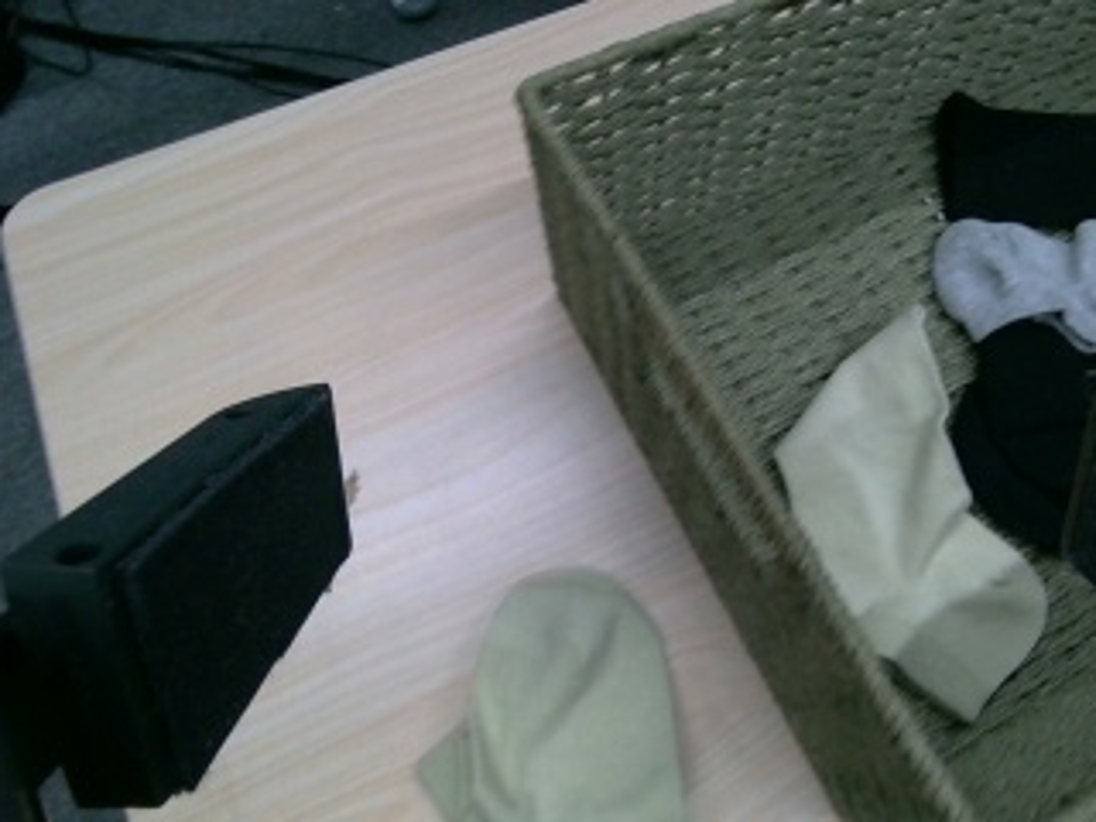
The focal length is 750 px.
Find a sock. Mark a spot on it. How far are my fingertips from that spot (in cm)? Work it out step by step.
Where the fingertips would meet: at (720, 424), depth ≈ 11.2 cm
Sock: at (940, 590), depth ≈ 29.2 cm
Forward = object depth - fingertip depth = 29.2 - 11.2 = 18.0 cm
Right of the fingertips ≈ 10.3 cm
Down from the fingertips ≈ 6.9 cm
Straight-line distance = sqrt(forward^2 + right^2 + down^2) = sqrt(18.0^2 + 10.3^2 + 6.9^2) = 21.9 cm
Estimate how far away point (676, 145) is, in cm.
30.7
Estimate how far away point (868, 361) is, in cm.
31.6
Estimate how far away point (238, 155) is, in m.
0.381
